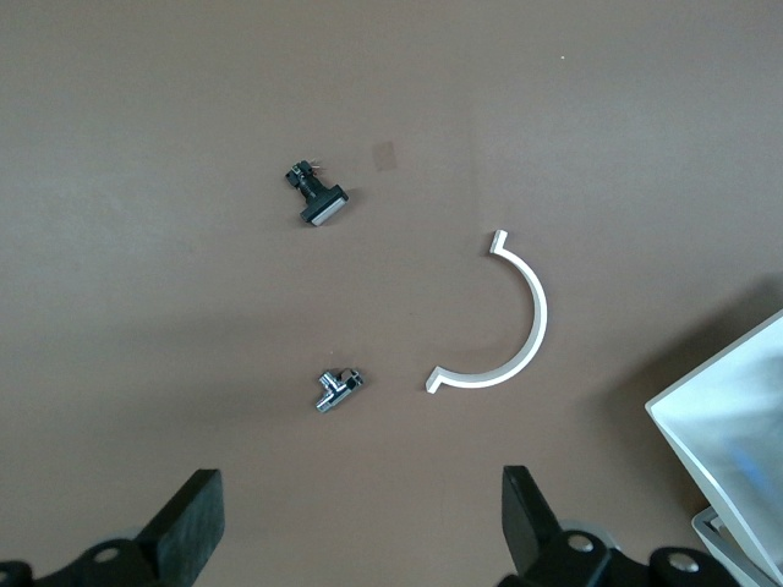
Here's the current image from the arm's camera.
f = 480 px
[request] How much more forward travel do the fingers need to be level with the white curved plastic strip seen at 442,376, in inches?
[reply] 14.0
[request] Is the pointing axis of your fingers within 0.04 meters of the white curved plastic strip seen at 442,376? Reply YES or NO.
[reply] NO.
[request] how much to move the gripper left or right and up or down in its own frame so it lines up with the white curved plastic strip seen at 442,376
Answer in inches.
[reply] 2.4 right / 2.1 down
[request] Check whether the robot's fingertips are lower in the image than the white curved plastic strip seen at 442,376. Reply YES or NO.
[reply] YES.
